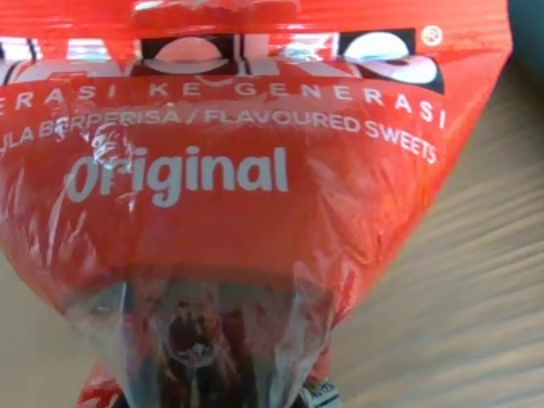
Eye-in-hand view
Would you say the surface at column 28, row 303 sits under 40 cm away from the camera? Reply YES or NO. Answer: YES
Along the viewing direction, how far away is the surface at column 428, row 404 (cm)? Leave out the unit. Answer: 24.9
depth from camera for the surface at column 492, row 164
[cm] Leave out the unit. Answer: 28.3
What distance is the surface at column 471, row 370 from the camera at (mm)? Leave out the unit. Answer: 251
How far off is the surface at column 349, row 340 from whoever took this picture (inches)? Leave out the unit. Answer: 10.3
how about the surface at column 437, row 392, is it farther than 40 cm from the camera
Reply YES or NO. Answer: NO
